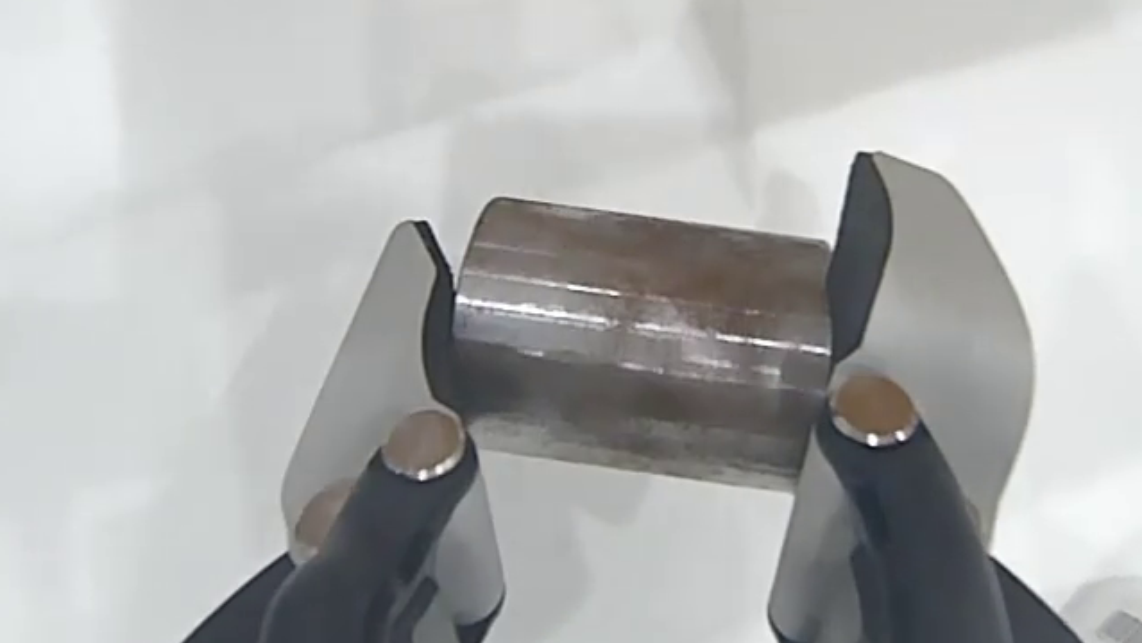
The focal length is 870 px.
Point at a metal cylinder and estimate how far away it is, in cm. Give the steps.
Position in the image: (675, 348)
Endpoints: (623, 469), (657, 220)
Size in the image = √((657 - 623)² + (469 - 220)²) = 251 px
True size ≈ 3.3 cm
Distance = focal length × true size / size in the image = 870 × 3.3 / 251 = 11.4 cm
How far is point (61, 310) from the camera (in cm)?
18.3
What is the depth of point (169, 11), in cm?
18.9
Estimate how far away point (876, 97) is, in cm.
19.8
